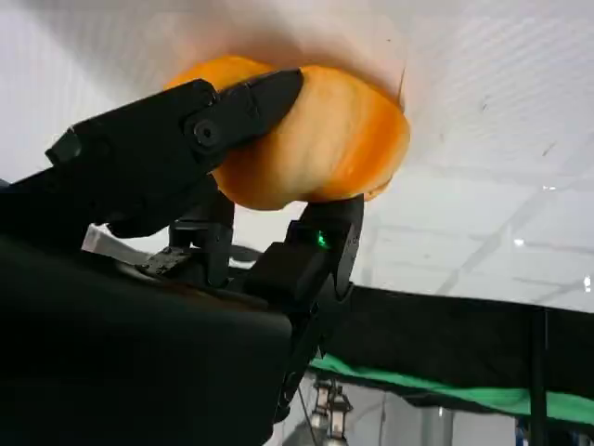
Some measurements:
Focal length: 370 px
**Question:** Find the bread. Give the pixel, then the depth in centimeters.
**Answer:** (320,139), 11.8 cm

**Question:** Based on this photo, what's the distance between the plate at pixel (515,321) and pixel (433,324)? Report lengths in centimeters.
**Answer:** No plate in view, so I can't say.

**Question:** Does pixel (232,119) lie farther from the camera than pixel (10,142)?
**Answer:** No

**Question:** Estimate the distance that separates pixel (276,154) and pixel (527,243). Report lengths in centimeters.
**Answer:** roughly 21.6 cm

